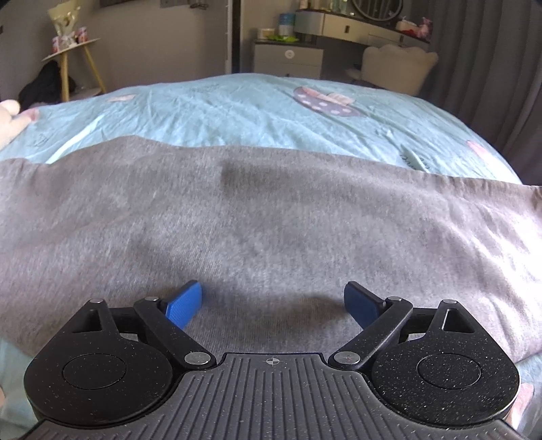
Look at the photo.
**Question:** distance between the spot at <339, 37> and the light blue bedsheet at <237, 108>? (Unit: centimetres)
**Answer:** 125.3

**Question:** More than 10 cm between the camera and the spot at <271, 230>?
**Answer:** yes

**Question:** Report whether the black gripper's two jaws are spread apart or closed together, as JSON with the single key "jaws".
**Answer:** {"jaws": "spread apart"}

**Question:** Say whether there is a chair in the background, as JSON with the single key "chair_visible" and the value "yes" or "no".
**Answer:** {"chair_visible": "yes"}

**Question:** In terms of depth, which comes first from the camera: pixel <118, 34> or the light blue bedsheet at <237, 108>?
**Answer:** light blue bedsheet at <237, 108>

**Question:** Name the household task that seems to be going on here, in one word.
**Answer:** Folding

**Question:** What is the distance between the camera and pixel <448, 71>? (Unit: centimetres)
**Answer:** 108.5

